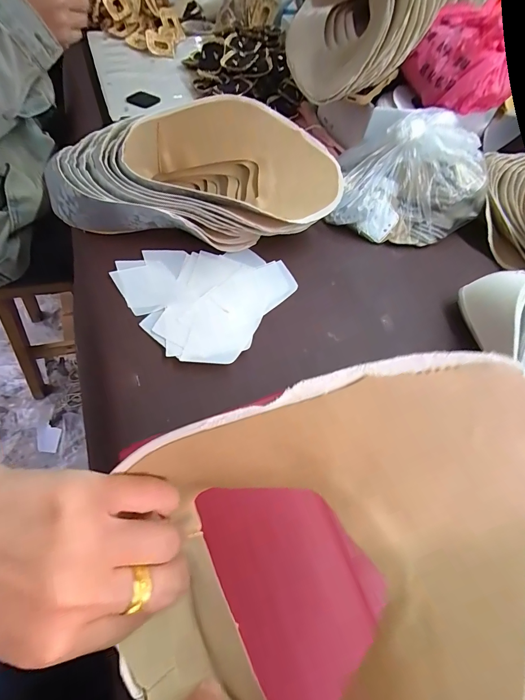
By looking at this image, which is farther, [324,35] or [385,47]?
[324,35]

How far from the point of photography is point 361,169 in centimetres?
44.6

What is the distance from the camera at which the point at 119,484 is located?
0.507 ft

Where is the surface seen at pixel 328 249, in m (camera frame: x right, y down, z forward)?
(0.086, -0.130, 0.443)

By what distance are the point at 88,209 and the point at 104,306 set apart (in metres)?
0.20

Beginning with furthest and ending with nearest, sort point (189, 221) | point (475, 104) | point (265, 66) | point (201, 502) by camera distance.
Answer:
1. point (265, 66)
2. point (475, 104)
3. point (189, 221)
4. point (201, 502)

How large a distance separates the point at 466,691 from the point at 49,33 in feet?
2.61

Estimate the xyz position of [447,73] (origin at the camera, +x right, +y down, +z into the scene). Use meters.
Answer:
(0.263, -0.394, 0.485)

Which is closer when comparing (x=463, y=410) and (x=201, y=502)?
(x=463, y=410)

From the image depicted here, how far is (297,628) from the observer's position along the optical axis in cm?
20.5

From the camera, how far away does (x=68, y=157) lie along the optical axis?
0.37m

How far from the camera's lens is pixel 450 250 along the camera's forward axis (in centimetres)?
46.5

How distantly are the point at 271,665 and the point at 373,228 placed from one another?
0.45 m

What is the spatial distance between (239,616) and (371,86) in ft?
1.98

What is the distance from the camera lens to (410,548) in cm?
14.9

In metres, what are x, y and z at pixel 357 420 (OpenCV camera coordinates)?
(0.038, 0.028, 0.138)

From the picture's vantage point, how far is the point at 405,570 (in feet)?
0.48

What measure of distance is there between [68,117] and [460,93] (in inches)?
26.87

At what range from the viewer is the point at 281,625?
8.12 inches

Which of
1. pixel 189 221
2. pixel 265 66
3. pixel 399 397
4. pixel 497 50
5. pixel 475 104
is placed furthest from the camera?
pixel 265 66

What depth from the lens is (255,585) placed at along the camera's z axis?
0.710 feet

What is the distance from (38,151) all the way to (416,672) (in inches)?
33.32

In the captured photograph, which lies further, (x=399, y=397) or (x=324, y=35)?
(x=324, y=35)
